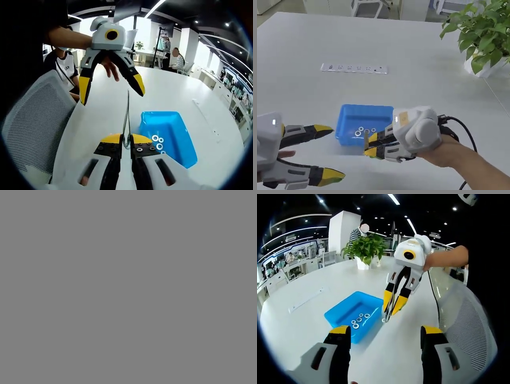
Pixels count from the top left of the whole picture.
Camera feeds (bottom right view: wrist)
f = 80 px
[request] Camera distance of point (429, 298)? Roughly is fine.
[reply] about 39 cm
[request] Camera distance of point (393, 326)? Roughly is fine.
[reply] about 24 cm
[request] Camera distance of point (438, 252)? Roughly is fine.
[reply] about 23 cm
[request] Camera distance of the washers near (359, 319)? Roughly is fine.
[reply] about 25 cm
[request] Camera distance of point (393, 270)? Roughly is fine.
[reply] about 21 cm
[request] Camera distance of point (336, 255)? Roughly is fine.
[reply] about 246 cm
